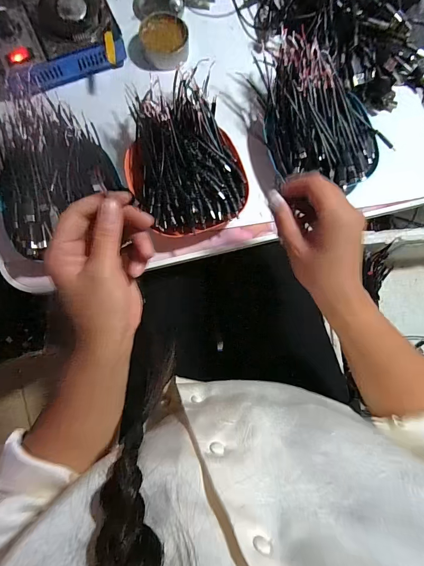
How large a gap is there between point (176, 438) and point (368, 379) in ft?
0.64

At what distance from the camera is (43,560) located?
0.644ft

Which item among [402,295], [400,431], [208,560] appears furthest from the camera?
[402,295]

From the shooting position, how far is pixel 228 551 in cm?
19.5

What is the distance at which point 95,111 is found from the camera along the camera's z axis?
428 mm

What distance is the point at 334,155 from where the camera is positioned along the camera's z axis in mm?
399

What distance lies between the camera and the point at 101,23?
40.4cm

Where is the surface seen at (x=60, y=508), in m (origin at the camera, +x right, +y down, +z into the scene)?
(-0.104, 0.155, 0.226)

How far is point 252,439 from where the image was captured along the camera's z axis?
0.27 m

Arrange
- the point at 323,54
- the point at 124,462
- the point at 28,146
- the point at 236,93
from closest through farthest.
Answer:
the point at 124,462 → the point at 28,146 → the point at 323,54 → the point at 236,93

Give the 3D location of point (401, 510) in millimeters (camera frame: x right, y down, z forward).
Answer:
(121, 146, 210)

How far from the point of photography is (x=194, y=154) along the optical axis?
37.0 cm

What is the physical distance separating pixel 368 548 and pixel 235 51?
0.55 meters

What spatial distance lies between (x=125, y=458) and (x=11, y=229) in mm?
273

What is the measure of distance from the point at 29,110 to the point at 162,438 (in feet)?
1.22

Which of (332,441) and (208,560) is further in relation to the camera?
(332,441)

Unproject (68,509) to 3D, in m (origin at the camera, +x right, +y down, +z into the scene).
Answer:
(-0.098, 0.155, 0.225)

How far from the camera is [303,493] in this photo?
22.7cm

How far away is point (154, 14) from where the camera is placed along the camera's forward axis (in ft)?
1.44

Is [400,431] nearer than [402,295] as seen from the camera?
Yes

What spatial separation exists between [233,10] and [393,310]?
67.9 cm

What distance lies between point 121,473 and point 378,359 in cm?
24.3

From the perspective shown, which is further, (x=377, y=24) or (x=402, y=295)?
(x=402, y=295)
